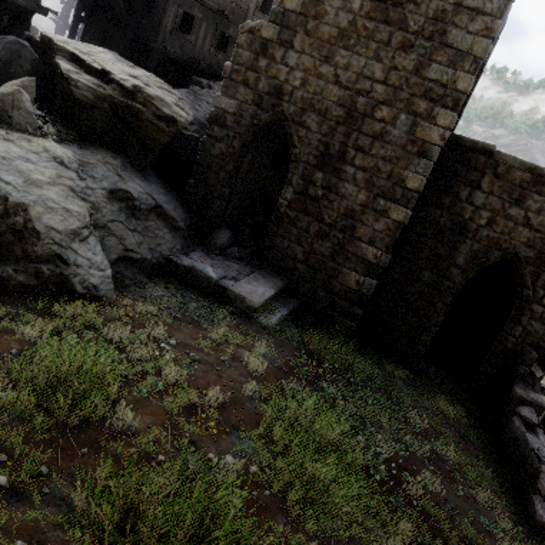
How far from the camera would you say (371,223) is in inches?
460

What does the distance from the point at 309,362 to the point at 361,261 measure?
3.42 meters

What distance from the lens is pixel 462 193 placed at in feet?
38.8

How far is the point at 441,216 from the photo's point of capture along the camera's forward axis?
12115mm

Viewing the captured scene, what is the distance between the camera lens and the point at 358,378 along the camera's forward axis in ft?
32.7

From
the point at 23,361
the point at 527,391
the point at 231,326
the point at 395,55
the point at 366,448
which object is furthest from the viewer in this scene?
the point at 527,391

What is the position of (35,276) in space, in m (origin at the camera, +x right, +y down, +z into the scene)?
(-4.02, 0.05, 7.84)

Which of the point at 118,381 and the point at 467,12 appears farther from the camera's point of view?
the point at 467,12

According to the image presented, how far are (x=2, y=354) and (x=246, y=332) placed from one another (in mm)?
4726

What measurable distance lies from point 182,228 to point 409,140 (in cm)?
618

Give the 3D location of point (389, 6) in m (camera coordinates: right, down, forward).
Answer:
(2.78, -6.32, 10.48)

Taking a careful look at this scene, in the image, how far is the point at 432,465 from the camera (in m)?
8.63

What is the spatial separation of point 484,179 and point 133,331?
9.28m

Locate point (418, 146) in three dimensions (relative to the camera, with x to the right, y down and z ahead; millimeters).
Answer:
(3546, -3083, 10915)

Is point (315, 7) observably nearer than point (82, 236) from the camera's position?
No

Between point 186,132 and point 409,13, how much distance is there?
7.41 m

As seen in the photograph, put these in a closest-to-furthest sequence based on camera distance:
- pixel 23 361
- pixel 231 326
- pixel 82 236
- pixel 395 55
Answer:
pixel 23 361, pixel 82 236, pixel 231 326, pixel 395 55

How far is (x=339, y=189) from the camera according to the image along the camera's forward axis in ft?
38.6

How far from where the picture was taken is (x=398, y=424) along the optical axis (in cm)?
925

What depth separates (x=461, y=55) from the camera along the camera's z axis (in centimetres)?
1020

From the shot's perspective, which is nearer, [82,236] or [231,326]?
[82,236]

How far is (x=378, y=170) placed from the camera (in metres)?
11.3

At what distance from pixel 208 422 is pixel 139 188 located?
267 inches
